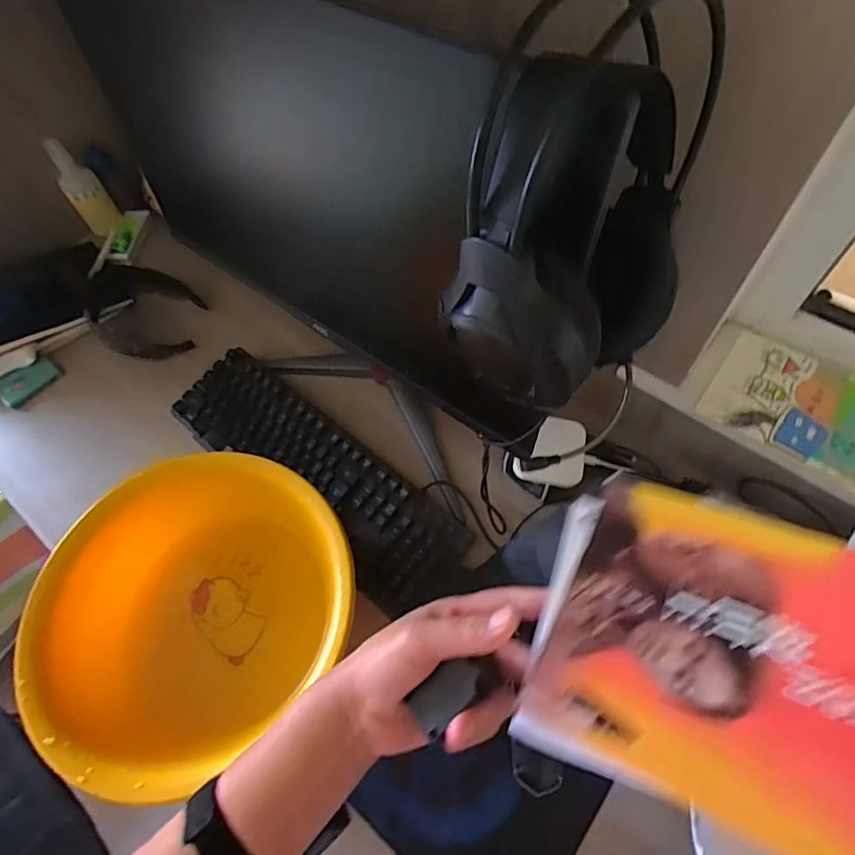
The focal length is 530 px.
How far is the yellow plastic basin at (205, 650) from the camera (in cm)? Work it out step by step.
Opposite edges: (38, 753), (313, 487)
Physical size: about 40.0 cm
Size in pixels = sqrt((313 - 38)^2 + (753 - 487)^2) = 383 px
Distance from the camera = focal length * physical size / size in pixels = 530 * 40.0 / 383 = 55.4 cm
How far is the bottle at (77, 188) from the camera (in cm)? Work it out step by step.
Opposite edges: (44, 138), (114, 230)
Physical size: about 19.2 cm
Size in pixels = sqrt((114 - 44)^2 + (230 - 138)^2) = 116 px
Distance from the camera = focal length * physical size / size in pixels = 530 * 19.2 / 116 = 87.7 cm
